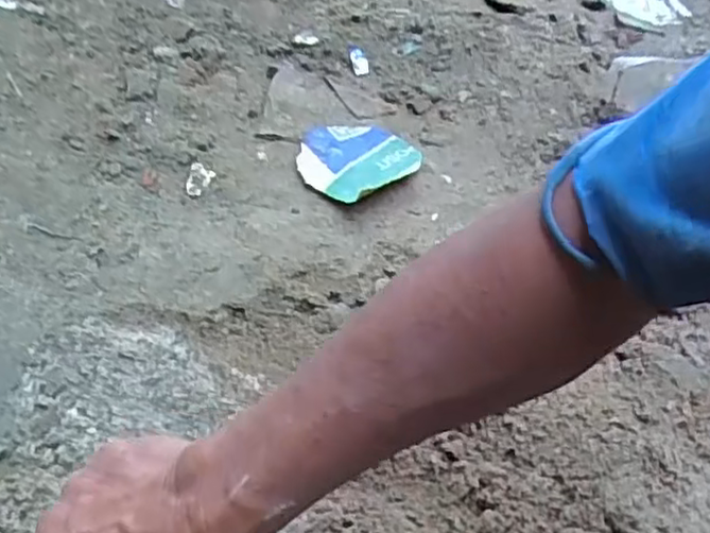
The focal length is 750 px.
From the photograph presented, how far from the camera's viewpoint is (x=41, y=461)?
0.57 metres

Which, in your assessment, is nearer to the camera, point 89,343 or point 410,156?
point 89,343

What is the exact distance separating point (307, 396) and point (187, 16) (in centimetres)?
74.8

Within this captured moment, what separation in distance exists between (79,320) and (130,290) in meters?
0.05

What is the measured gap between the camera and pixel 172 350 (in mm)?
631

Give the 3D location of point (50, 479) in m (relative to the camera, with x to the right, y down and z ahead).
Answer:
(-0.224, 0.157, 0.560)

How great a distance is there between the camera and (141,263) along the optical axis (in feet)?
2.17

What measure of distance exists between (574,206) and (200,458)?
20.5cm

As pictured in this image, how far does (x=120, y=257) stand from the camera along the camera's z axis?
663mm

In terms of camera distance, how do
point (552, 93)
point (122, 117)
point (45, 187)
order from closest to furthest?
point (45, 187), point (122, 117), point (552, 93)

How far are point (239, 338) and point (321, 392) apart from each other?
0.32 meters

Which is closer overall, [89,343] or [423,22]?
[89,343]

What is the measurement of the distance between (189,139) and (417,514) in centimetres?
44.7

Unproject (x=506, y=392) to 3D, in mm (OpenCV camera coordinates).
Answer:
(66, 54, 319)

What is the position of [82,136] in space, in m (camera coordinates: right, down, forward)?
(-0.276, -0.132, 0.769)

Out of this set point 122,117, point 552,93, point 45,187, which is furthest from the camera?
point 552,93

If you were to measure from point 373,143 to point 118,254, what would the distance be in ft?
0.93

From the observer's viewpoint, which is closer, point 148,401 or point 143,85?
point 148,401

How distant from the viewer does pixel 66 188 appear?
0.72m

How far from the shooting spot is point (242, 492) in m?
0.33

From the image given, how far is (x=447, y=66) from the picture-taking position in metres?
0.92

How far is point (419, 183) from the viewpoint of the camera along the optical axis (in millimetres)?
748

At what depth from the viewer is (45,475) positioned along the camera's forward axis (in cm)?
56.0
